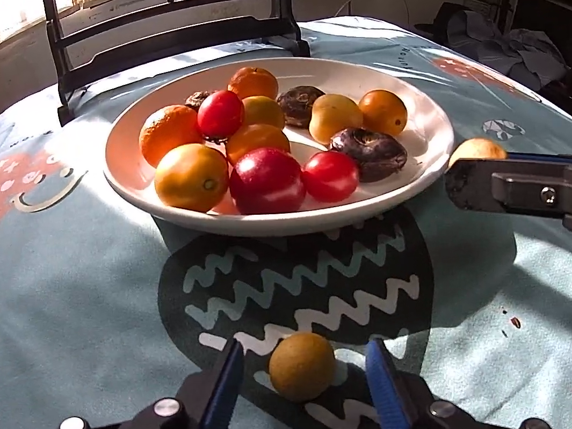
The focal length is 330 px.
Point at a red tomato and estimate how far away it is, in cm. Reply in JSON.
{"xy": [266, 183], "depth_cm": 15.0}
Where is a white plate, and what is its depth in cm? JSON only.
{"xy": [427, 137], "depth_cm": 22.4}
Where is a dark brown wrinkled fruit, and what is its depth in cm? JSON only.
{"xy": [296, 103], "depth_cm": 23.7}
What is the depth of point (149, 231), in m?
0.18
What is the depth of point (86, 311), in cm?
14.7
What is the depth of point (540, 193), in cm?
7.9
